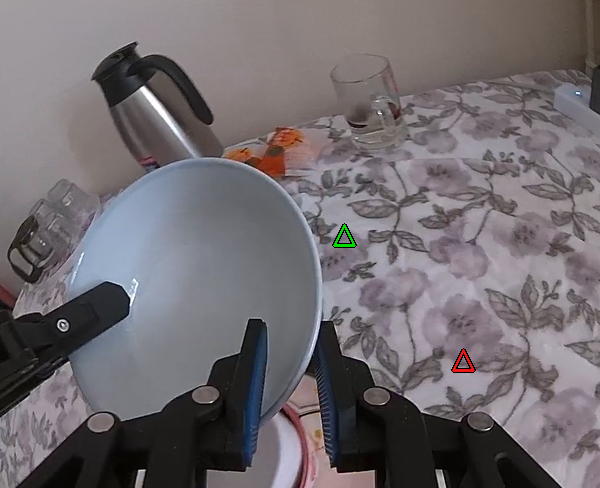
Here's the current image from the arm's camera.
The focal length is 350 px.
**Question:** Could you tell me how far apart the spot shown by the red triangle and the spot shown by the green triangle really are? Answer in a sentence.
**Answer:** The spot shown by the red triangle and the spot shown by the green triangle are 19.4 cm apart.

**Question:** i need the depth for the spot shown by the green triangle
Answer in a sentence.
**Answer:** In camera coordinates, the spot shown by the green triangle has a depth of 39.1 cm.

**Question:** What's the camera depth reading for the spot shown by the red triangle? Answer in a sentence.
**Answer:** From the lens, the spot shown by the red triangle is about 25.9 cm away.

